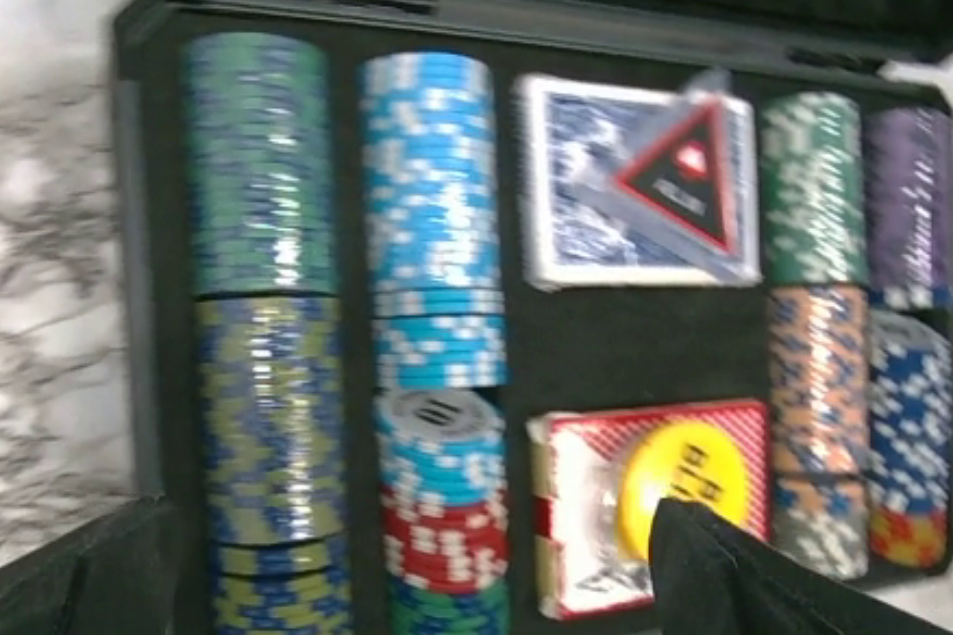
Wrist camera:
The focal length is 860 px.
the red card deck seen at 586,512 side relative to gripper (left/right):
right
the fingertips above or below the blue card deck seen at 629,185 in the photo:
below
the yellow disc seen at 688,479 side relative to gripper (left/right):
right
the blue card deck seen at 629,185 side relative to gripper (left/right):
right
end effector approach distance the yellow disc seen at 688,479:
7.8 centimetres
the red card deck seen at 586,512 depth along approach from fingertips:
7.2 centimetres
